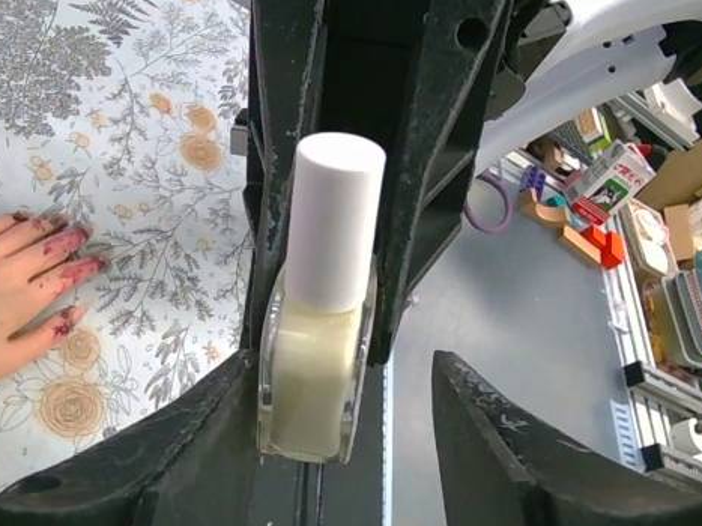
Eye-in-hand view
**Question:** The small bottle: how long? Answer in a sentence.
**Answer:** That's around 2.6in.

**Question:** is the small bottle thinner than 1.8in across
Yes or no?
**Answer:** yes

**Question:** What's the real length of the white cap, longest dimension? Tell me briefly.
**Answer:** Roughly 1.3in.

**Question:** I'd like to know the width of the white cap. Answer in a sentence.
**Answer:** I'd estimate 0.6in.

